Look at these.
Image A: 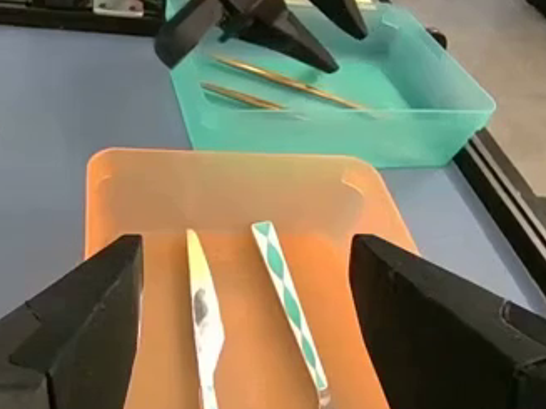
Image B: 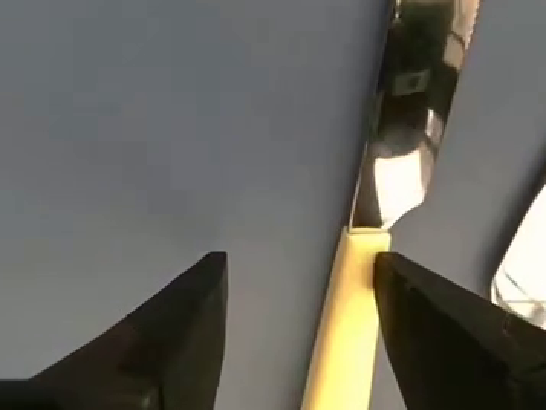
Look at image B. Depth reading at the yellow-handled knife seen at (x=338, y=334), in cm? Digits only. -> 11.3
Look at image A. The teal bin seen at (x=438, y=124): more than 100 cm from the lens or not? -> nope
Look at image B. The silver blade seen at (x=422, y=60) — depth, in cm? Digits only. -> 8.4
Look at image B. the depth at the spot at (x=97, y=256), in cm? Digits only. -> 11.2
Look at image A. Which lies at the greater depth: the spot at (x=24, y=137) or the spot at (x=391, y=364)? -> spot at (x=24, y=137)
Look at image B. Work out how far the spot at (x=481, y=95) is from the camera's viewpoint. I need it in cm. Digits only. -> 8.7
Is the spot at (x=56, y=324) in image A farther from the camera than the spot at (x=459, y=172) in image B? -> nope
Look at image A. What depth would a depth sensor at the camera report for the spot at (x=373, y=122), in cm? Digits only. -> 43.1
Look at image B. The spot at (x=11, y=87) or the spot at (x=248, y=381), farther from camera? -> spot at (x=248, y=381)
